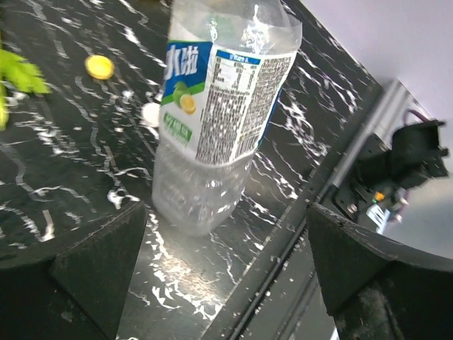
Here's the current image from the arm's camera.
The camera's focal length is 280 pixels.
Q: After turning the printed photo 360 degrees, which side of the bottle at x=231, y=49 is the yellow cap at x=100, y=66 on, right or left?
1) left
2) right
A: 1
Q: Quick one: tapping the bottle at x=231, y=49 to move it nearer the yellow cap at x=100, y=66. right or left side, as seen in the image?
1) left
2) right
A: 2
